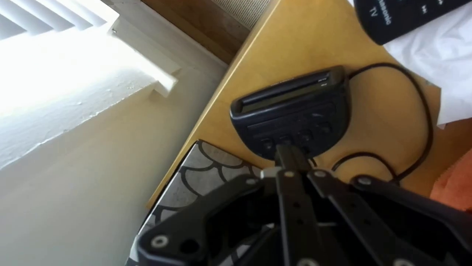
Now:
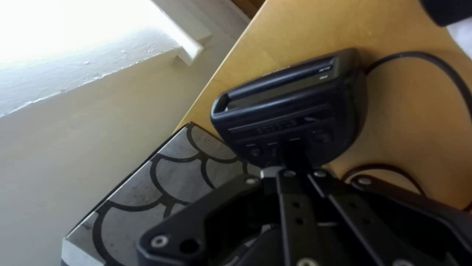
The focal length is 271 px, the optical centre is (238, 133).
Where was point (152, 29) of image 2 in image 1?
[129, 68]
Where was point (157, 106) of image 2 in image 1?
[143, 137]
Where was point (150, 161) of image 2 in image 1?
[179, 172]
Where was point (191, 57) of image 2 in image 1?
[168, 90]
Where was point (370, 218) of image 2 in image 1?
on the gripper
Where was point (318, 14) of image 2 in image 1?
[296, 44]
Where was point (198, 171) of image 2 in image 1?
[218, 177]
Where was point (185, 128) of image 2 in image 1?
[196, 144]
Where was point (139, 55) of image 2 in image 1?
[123, 92]
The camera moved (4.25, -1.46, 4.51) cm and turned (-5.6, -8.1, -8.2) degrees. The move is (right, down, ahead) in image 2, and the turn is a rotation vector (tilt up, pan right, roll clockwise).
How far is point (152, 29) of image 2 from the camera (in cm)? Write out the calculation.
In image 1: (129, 68)
Lens distortion: small
With the camera's turn undone = (129, 68) rotated by (5.6, 8.1, 8.2) degrees = (181, 31)
Parallax in x = 181 - 152 = 29 px
Pixels from centre = 181 - 238 = -57 px
Depth = (focal length · move right - pixels from centre · move ahead) / parallax = (271 · 4.25 - (-57) · 4.51) / 29 = (1151.75 - (-257.07)) / 29 = 1408.82 / 29 = 48.6 cm
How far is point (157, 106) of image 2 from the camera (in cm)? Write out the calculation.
In image 1: (143, 137)
Lens distortion: small
With the camera's turn undone = (143, 137) rotated by (5.6, 8.1, 8.2) degrees = (186, 100)
Parallax in x = 186 - 157 = 29 px
Pixels from centre = 186 - 238 = -52 px
Depth = (focal length · move right - pixels from centre · move ahead) / parallax = (271 · 4.25 - (-52) · 4.51) / 29 = (1151.75 - (-234.52)) / 29 = 1386.27 / 29 = 47.8 cm
